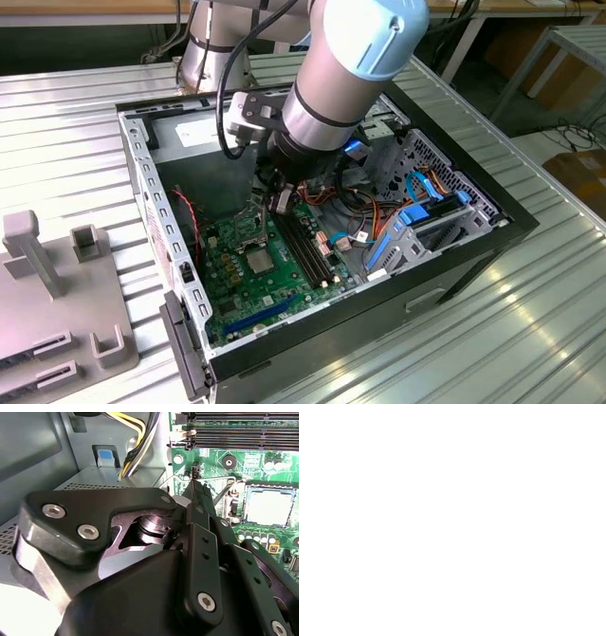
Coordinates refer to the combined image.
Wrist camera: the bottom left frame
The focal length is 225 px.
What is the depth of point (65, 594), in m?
0.07
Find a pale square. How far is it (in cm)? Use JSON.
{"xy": [269, 507], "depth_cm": 19.6}
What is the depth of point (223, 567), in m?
0.11
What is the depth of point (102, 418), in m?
0.20
